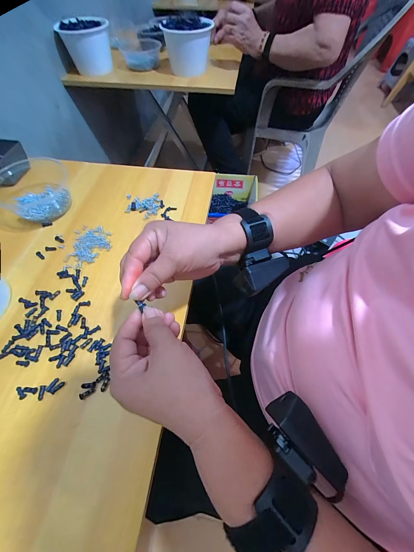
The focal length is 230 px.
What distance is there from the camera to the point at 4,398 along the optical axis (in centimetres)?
27.5

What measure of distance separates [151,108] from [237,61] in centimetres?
37.9

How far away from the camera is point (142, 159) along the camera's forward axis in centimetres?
140.5

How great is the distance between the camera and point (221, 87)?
28.82 inches

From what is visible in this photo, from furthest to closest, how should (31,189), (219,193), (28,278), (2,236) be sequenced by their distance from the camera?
(219,193) → (31,189) → (2,236) → (28,278)

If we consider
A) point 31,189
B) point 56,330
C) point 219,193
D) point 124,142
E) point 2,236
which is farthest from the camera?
point 124,142

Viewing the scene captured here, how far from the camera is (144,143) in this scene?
1261 mm

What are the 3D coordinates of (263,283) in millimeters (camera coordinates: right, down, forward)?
(65, 9, 264)

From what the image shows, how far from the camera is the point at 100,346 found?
0.306 metres

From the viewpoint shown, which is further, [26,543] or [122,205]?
[122,205]

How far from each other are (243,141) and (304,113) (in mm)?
329

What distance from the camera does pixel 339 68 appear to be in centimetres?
77.1

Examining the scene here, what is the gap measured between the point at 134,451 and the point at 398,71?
9.401 ft

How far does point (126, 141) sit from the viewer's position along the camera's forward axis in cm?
120.2

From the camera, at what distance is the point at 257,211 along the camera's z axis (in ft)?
0.891

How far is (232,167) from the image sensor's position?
1312 millimetres

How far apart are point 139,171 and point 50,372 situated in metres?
0.424

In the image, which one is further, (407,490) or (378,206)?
(378,206)

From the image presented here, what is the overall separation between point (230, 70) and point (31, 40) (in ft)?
1.956

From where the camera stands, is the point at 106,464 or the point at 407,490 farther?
the point at 106,464

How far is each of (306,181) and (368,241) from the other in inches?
4.73

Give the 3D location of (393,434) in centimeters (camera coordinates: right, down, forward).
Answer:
(12.1, 10.3, 14.9)

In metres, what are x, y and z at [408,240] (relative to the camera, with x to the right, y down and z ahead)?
(0.147, -0.026, 0.167)
